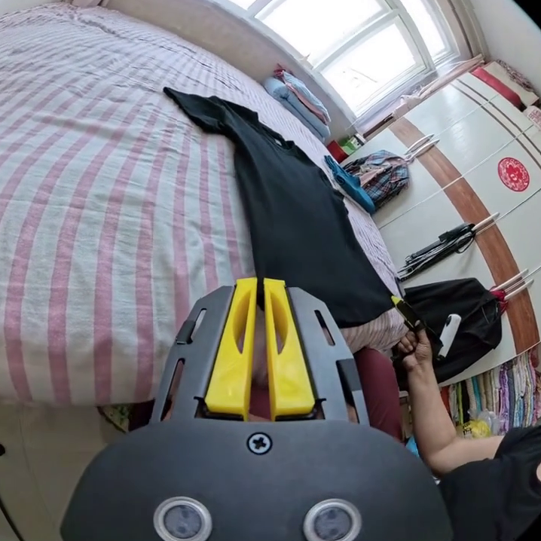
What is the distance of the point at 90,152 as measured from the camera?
0.238 metres

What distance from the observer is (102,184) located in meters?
0.234

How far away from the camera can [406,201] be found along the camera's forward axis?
92.01 inches

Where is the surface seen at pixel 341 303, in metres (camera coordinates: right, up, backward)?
(0.191, -0.085, -0.548)

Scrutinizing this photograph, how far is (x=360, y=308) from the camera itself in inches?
24.08

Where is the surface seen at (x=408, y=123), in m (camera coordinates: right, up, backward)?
(2.093, 2.186, -2.375)

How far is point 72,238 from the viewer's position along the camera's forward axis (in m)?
0.179

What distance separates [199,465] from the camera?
39 millimetres

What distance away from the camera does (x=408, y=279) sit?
7.180 ft

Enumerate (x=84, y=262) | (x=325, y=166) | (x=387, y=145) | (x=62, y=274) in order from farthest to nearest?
1. (x=387, y=145)
2. (x=325, y=166)
3. (x=84, y=262)
4. (x=62, y=274)

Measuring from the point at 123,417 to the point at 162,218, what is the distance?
0.740 metres

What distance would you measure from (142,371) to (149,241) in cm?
17.1

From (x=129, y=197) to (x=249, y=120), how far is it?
0.773 meters

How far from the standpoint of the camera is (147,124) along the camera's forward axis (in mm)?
369

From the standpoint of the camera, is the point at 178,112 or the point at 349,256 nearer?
the point at 178,112

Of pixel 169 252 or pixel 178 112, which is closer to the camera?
pixel 169 252

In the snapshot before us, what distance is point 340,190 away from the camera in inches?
52.17

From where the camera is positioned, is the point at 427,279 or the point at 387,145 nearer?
the point at 427,279

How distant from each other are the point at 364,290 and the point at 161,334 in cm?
66.2

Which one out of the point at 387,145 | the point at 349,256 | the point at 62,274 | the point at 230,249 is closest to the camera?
the point at 62,274

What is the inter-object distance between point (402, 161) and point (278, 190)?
2684 millimetres

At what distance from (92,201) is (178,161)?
8.89 inches

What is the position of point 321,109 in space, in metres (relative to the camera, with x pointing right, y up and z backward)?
(0.612, 1.827, -2.005)
